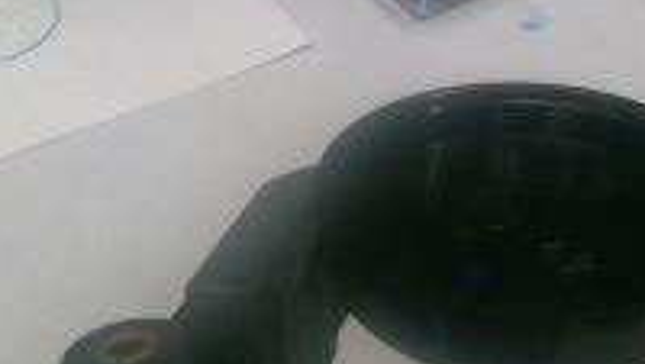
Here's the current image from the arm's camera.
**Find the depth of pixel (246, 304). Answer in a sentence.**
The depth is 0.071 m.

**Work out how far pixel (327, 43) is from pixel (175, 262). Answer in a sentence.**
It comes to 0.088 m.

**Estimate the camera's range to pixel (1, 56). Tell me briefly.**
Looks like 0.225 m.

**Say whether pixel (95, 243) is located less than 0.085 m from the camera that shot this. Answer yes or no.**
no

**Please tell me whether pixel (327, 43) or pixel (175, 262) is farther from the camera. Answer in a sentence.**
Pixel (327, 43) lies farther out.

